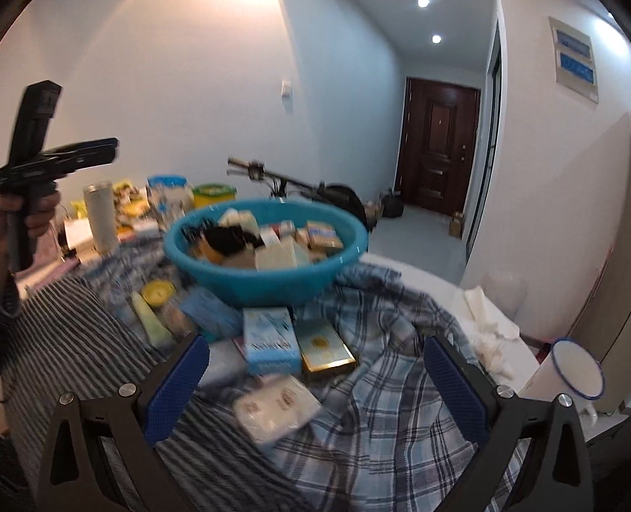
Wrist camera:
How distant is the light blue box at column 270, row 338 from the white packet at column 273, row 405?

7.6 cm

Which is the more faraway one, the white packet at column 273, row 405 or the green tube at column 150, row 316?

The green tube

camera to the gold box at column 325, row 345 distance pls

28.9 cm

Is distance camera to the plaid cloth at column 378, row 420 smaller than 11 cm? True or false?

False

